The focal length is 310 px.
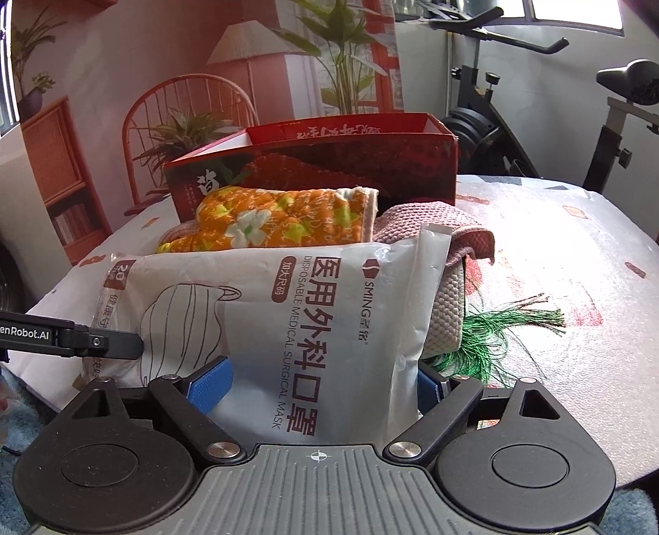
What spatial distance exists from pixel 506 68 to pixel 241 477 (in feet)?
4.89

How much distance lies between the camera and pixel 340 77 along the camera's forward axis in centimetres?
78.8

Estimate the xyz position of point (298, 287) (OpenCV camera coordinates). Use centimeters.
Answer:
(-0.8, 0.0, 15.2)

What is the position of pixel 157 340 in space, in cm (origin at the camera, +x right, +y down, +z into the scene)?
(-10.6, 3.6, 18.5)

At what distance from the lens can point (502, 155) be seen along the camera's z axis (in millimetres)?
861

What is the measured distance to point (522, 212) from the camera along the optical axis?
0.37 m

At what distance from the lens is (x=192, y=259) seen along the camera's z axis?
7.73 inches

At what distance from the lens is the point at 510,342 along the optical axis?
195 millimetres

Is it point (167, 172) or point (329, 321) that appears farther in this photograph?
point (167, 172)

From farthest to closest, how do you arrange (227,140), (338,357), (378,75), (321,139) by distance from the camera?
(378,75) > (227,140) > (321,139) > (338,357)

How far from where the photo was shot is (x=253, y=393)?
14.9 centimetres

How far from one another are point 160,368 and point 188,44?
0.88m

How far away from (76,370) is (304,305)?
264 mm

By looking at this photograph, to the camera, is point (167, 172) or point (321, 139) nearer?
point (321, 139)

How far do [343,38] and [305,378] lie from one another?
0.99 meters

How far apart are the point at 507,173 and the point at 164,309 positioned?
113.1cm

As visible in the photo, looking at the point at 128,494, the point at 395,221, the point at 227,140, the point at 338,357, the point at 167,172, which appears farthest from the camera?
the point at 227,140

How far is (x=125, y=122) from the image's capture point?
66.0 cm

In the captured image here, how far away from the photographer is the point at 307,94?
795 mm

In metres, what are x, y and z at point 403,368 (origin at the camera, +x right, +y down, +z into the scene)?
(0.036, 0.034, 0.120)

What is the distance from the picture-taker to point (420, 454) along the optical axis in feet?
0.18

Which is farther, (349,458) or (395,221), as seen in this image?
(395,221)

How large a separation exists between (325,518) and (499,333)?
21.5 centimetres
